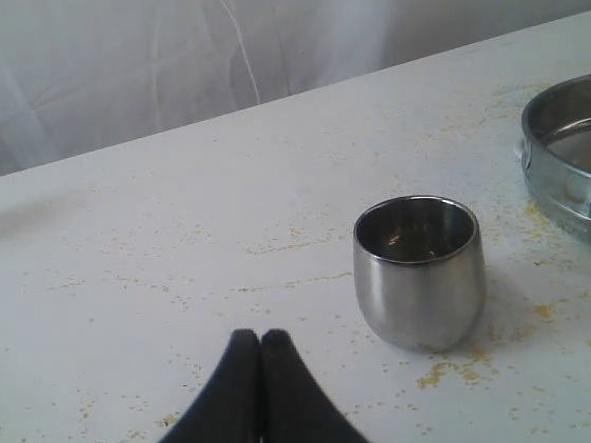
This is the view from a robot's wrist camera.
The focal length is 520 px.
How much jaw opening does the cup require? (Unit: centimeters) About 7.1 centimeters
